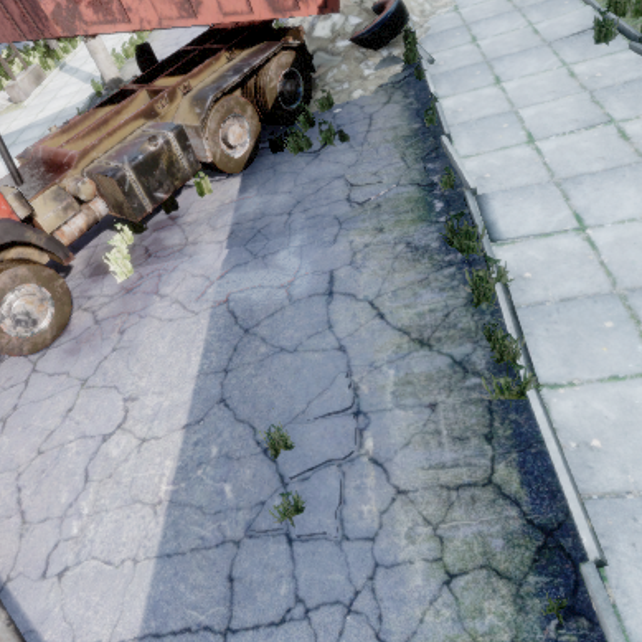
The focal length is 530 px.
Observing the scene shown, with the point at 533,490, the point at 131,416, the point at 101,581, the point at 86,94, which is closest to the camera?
the point at 533,490

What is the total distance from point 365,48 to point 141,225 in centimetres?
607

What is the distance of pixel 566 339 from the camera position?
520 centimetres

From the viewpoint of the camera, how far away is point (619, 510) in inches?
162

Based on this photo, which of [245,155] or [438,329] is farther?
[245,155]

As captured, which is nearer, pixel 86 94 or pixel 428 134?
pixel 428 134

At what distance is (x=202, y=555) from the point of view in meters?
4.59

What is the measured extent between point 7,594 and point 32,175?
5.60 meters

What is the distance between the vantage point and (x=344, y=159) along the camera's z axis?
849 cm

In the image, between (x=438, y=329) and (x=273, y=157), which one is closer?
(x=438, y=329)

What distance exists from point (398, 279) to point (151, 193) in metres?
3.79

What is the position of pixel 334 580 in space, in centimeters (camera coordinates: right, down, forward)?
(8, 199, 423)

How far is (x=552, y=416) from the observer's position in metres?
4.72

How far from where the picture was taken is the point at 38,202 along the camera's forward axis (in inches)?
272

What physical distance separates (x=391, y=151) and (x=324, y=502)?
5625 mm

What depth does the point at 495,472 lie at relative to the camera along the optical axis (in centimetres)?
450

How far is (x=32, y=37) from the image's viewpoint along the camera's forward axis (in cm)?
621

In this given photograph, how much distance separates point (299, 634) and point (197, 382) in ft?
9.26

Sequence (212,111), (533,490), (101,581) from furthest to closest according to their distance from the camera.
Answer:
(212,111)
(101,581)
(533,490)

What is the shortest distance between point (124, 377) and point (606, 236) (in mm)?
5704

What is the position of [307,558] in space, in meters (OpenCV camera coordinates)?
(-0.13, 1.90, 4.38)

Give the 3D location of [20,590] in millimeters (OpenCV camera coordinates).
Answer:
(-2778, 2464, 4759)

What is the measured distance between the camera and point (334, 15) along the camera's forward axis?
11046 mm
